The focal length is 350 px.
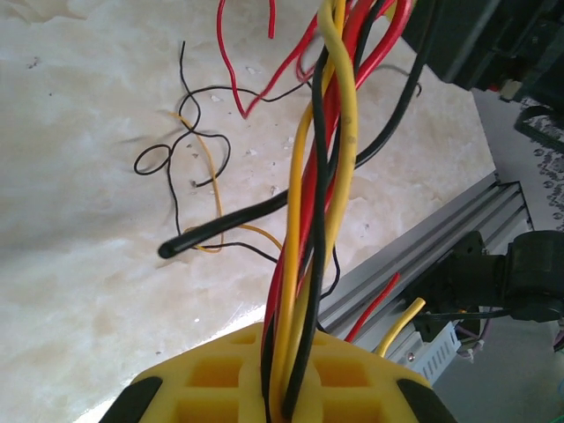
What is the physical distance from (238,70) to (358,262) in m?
0.22

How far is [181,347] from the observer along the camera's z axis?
0.25 meters

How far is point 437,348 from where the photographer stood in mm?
420

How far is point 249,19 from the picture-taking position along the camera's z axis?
1.066 ft

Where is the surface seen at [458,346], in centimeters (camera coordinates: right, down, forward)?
(23.9, 17.3, 44.9)

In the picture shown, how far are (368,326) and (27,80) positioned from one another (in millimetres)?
352

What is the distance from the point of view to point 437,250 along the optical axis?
1.477 ft

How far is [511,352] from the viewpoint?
530 millimetres

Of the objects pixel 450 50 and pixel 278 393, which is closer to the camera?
pixel 278 393

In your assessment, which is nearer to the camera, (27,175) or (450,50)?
(450,50)

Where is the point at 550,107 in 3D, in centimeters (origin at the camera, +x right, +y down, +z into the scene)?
(15.9, -6.2, 19.9)

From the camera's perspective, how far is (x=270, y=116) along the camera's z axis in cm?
32.3

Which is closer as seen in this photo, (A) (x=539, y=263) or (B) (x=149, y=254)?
(B) (x=149, y=254)

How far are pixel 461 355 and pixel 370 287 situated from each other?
7.70 inches

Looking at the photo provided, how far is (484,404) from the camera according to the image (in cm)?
46.4

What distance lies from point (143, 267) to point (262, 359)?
0.20 m

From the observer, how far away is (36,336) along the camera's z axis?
200 millimetres
